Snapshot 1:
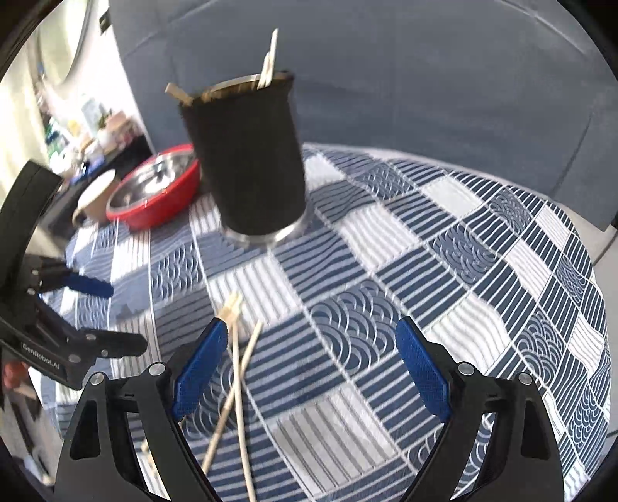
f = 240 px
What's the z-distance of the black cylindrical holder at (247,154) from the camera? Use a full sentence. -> The range from the camera to the black cylindrical holder at (247,154) is 171 millimeters.
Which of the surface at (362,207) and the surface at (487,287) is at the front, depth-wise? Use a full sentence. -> Weighing the surface at (362,207) against the surface at (487,287) for camera distance, the nearer is the surface at (487,287).
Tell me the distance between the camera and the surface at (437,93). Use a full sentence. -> Relative to the camera, the surface at (437,93) sits at a depth of 244 millimeters.
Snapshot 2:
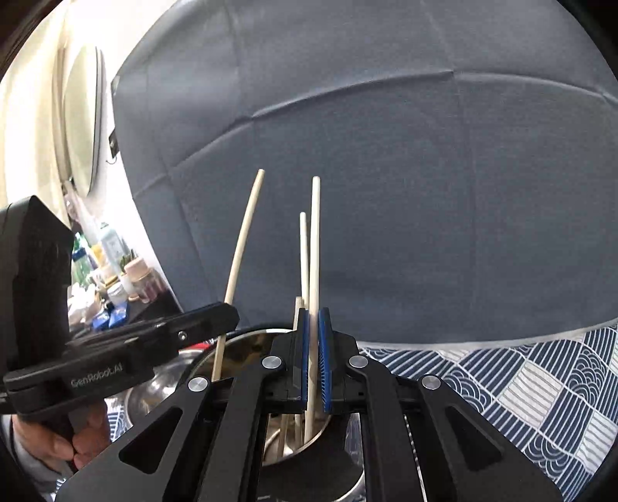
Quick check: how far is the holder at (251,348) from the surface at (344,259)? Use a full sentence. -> From the holder at (251,348) to the surface at (344,259) it is 152 millimeters.
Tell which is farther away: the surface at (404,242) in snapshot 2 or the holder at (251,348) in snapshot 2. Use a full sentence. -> From the camera's viewpoint, the farther of the surface at (404,242) in snapshot 2 and the holder at (251,348) in snapshot 2 is the surface at (404,242) in snapshot 2.
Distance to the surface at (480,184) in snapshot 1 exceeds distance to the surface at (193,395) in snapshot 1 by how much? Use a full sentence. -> Seen from the camera, the surface at (480,184) in snapshot 1 lies further off than the surface at (193,395) in snapshot 1 by about 223 millimeters.
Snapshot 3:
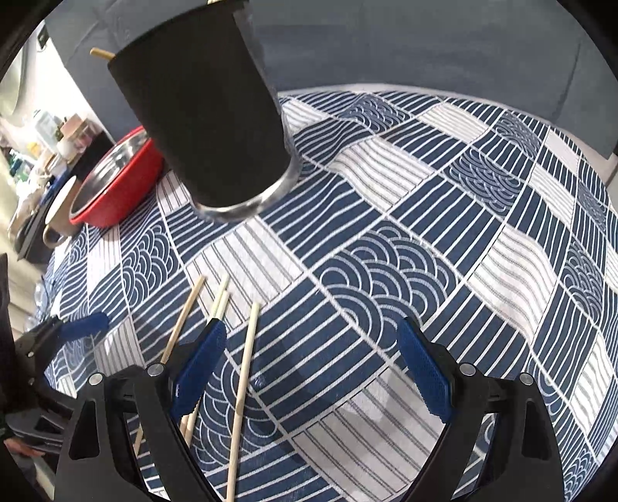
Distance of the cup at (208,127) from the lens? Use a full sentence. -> Seen from the camera, the cup at (208,127) lies at a depth of 126 millimeters.
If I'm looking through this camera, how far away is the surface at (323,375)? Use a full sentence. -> From the viewpoint of this photo, the surface at (323,375) is 126 millimeters away.
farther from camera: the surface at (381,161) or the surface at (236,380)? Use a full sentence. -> Between the surface at (381,161) and the surface at (236,380), the one lying at greater depth is the surface at (381,161).
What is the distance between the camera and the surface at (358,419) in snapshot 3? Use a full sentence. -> The estimated depth of the surface at (358,419) in snapshot 3 from the camera is 110 millimeters.
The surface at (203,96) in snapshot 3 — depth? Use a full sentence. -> Measured from the camera, the surface at (203,96) in snapshot 3 is 107 millimeters away.
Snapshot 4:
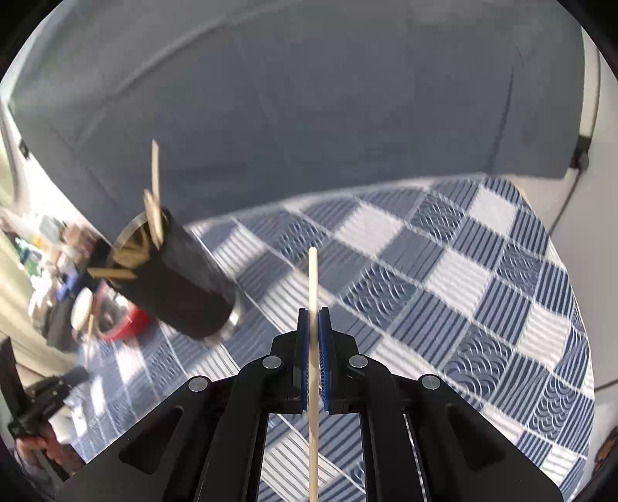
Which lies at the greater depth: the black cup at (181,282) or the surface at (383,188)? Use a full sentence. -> Out of the black cup at (181,282) and the surface at (383,188), the one further from the camera is the surface at (383,188).
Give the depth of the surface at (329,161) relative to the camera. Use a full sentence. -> Along the camera's viewing axis, the surface at (329,161) is 339 millimeters out.
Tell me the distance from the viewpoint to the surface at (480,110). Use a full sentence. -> The range from the camera to the surface at (480,110) is 229 millimeters.
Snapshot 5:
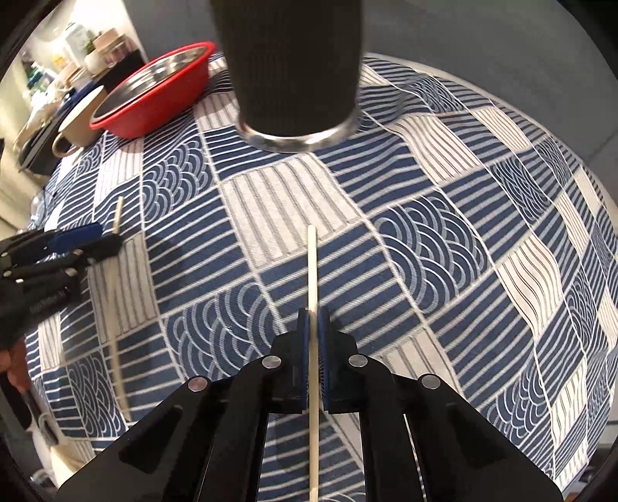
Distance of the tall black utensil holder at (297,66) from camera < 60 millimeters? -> No
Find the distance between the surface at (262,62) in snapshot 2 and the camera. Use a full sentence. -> Relative to the camera, the surface at (262,62) in snapshot 2 sits at a depth of 191 millimeters.
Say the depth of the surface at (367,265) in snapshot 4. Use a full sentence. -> The surface at (367,265) in snapshot 4 is at a depth of 305 millimeters.
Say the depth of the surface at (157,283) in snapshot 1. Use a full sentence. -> The distance between the camera and the surface at (157,283) in snapshot 1 comes out to 241 millimeters.
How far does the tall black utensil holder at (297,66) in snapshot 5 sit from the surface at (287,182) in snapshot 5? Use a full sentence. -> The surface at (287,182) in snapshot 5 and the tall black utensil holder at (297,66) in snapshot 5 sit about 84 millimeters from each other.
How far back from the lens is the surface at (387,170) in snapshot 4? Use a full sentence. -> The distance between the lens and the surface at (387,170) in snapshot 4 is 344 millimeters.
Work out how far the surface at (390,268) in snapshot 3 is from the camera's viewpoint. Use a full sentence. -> Looking through the camera, the surface at (390,268) in snapshot 3 is about 150 millimeters away.
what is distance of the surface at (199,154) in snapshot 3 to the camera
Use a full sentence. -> Along the camera's viewing axis, the surface at (199,154) in snapshot 3 is 142 millimeters out.
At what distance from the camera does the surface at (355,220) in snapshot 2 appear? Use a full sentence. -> The surface at (355,220) in snapshot 2 has a depth from the camera of 239 millimeters.
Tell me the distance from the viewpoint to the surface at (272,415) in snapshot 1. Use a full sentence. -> The distance between the lens and the surface at (272,415) in snapshot 1 is 152 millimeters.
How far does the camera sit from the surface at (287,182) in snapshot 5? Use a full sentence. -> Seen from the camera, the surface at (287,182) in snapshot 5 lies at a depth of 165 millimeters.
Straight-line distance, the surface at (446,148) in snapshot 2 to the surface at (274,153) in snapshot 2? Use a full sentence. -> From the surface at (446,148) in snapshot 2 to the surface at (274,153) in snapshot 2 it is 174 millimeters.
